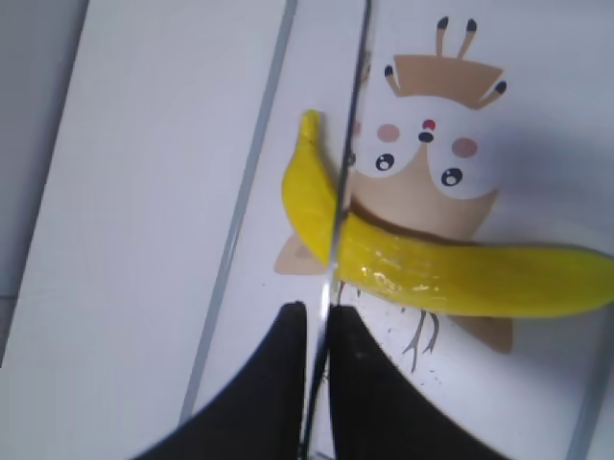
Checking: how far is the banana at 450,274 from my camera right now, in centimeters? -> Roughly 22.8 cm.
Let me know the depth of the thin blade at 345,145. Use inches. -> Roughly 11.4 in.
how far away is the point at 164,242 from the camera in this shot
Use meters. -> Roughly 0.346 m.
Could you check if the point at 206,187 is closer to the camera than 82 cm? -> Yes.
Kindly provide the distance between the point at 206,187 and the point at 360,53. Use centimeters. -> Roughly 13.9 cm.
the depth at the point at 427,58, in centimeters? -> Roughly 27.4 cm.
